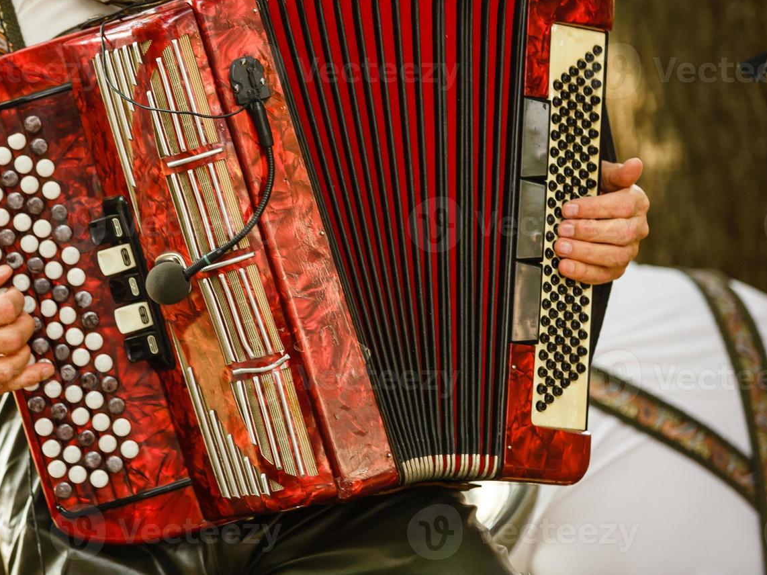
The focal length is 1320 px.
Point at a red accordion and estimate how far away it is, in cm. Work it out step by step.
Location: (336, 246)
Edge pixels: (35, 354), (603, 102)
Size in the image = √((603 - 35)² + (354 - 102)²) = 621 px
Real size ≈ 48.6 cm
Depth = focal length · real size / size in the image = 1320 · 48.6 / 621 = 103.3 cm
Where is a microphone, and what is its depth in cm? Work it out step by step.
Location: (252, 99)
Edge pixels: (170, 305), (263, 68)
Size in the image = √((263 - 170)² + (305 - 68)²) = 255 px
Real size ≈ 19.0 cm
Depth = focal length · real size / size in the image = 1320 · 19.0 / 255 = 98.4 cm
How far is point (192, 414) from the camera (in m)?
1.03
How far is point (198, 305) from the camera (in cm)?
100.8
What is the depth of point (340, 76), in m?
1.02
